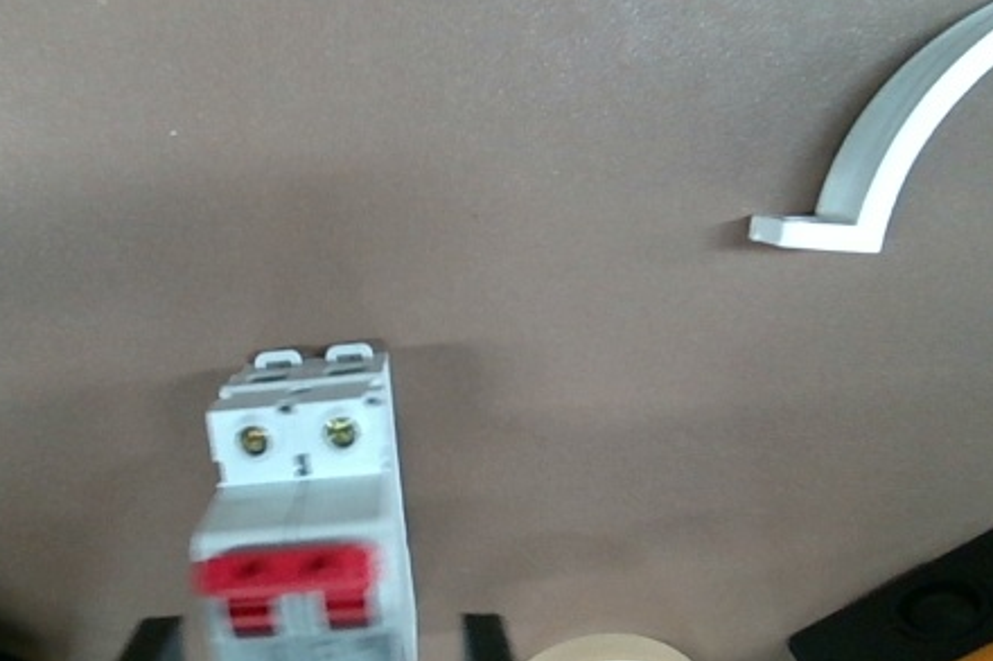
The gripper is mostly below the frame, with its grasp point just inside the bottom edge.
The breaker at pixel 305,551: lateral and vertical shift needed to align the TCP, in inches?
Left by 0.1 inches, up by 0.9 inches.
